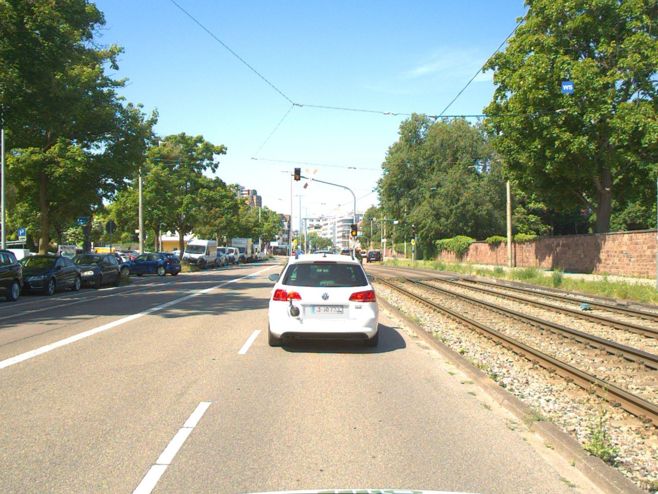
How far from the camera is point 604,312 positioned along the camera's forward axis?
55.4 ft

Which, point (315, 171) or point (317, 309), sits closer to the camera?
point (317, 309)

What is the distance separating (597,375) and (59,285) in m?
22.2

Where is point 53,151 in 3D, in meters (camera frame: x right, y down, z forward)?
(-12.26, -4.03, 29.66)

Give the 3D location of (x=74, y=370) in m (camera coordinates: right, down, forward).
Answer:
(-3.24, 1.49, 8.48)

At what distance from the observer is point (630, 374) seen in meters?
8.48

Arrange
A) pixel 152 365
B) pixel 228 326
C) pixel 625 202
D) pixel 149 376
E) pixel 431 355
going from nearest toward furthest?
pixel 149 376 < pixel 152 365 < pixel 431 355 < pixel 228 326 < pixel 625 202

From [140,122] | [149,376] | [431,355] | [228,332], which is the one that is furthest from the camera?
[140,122]

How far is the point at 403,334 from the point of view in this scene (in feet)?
40.4

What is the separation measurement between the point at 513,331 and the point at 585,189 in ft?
88.7

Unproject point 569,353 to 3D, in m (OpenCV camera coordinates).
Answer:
(3.84, 1.61, 10.57)

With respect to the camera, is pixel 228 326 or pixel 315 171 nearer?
pixel 228 326

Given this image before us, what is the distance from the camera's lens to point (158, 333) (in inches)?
480

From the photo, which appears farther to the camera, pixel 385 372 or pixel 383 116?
pixel 383 116

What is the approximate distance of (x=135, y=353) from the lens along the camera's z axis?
977 cm

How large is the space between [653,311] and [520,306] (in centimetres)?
387

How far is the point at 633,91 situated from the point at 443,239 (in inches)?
1788

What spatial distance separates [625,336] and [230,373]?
770 cm

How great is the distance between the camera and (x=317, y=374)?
8.12 m

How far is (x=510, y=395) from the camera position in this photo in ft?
21.6

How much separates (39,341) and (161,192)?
140 ft

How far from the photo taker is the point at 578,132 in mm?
33326

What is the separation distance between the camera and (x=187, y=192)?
65.5 metres
